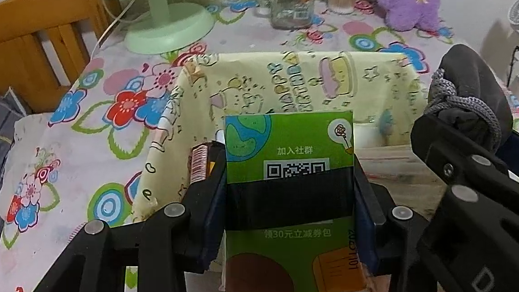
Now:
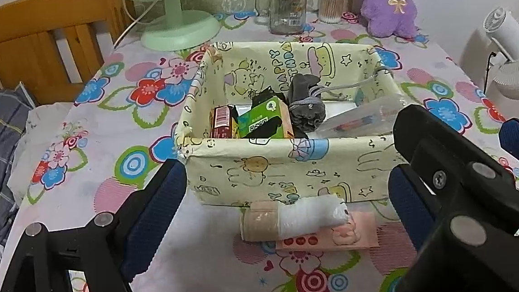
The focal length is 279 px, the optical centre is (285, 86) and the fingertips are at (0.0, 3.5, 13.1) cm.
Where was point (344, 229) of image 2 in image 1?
out of view
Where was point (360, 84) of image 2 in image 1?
[388, 105]
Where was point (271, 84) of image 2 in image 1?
[272, 106]
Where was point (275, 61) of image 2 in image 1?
[276, 78]
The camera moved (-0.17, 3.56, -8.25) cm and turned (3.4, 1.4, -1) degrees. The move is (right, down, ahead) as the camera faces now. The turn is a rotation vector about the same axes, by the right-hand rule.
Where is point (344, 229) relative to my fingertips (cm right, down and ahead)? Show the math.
In image 1: out of view, so can't triangulate
Depth ≈ 22.5 cm
Right of the camera ≈ 5.3 cm
Down from the camera ≈ 13.0 cm
From the fingertips = (right, down, depth) - fingertips = (5.3, 13.0, 22.5) - (0.0, 3.5, 13.1) = (5.3, 9.5, 9.4) cm
Between the fingers? no
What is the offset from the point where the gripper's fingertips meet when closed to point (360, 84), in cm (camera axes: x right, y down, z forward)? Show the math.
In image 1: (388, 105)
Lens distortion: small
Corrected for the turn = (388, 105) rotated by (-3.4, -1.4, 1) degrees = (380, 123)
Shift in y = 123 - 84 = 39 px
Pixels from centre = 123 - 86 = 37 px
Depth = (focal length * move down - pixels from centre * move ahead) / shift = (279 * 3.56 - 37 * (-8.25)) / 39 = (993.24 - (-305.25)) / 39 = 1298.49 / 39 = 33.3 cm
Right of the camera ≈ 9.2 cm
Down from the camera ≈ -0.3 cm
From the fingertips = (right, down, depth) - fingertips = (9.2, -0.3, 33.3) - (0.0, 3.5, 13.1) = (9.2, -3.8, 20.2) cm
Between the fingers? no
